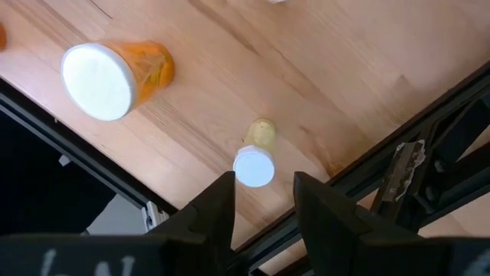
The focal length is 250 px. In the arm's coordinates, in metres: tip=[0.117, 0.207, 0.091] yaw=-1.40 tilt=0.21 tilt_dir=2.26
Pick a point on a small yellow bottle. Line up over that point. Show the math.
Small yellow bottle: pixel (256, 156)
Where the gripper would land: (281, 106)
Offset right in the picture ≈ -0.010 m
Offset up in the picture ≈ -0.010 m
Picture right, in the arm's axes = (cos(yaw), sin(yaw)) = (cos(-1.40), sin(-1.40)) = (0.170, -0.985)
Picture up, in the arm's axes = (-sin(yaw), cos(yaw)) = (0.985, 0.170)
Move = offset right × picture right + offset up × picture up = -0.010 × (0.170, -0.985) + (-0.010) × (0.985, 0.170) = (-0.012, 0.008) m
Goal = tip + move = (0.117, 0.207) + (-0.012, 0.008) = (0.105, 0.215) m
Length of the move = √((-0.012)² + 0.008²) = 0.014 m
Already lined up (within 0.02 m)? 0.014 < 0.02, so yes
